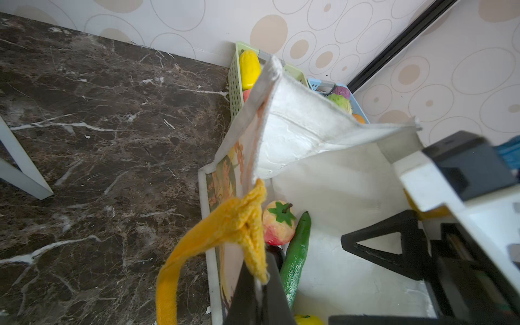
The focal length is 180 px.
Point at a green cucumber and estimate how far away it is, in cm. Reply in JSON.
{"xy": [298, 245], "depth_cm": 26.3}
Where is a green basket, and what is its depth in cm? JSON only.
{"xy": [235, 83], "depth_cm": 39.9}
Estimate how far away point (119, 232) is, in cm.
24.7
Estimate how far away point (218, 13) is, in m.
0.406
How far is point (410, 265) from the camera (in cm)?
17.9
